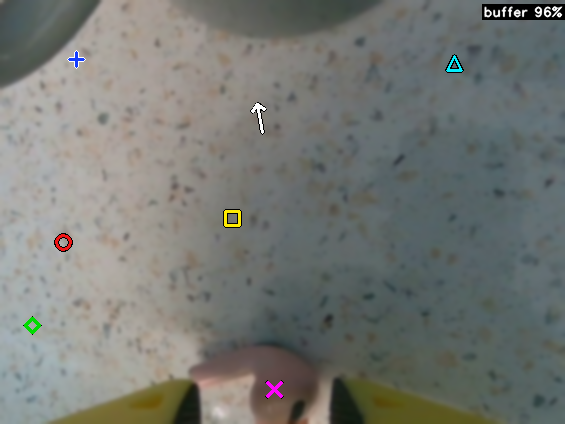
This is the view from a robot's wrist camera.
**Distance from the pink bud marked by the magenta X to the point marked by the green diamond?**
Approx. 8 cm.

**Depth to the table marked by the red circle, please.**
Approx. 12 cm.

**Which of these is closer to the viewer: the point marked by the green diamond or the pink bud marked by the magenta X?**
The pink bud marked by the magenta X.

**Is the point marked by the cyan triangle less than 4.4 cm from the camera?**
No.

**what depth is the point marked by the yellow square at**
Approx. 11 cm.

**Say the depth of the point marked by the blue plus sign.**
Approx. 12 cm.

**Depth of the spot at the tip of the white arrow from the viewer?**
Approx. 10 cm.

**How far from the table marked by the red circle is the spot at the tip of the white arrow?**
Approx. 7 cm.

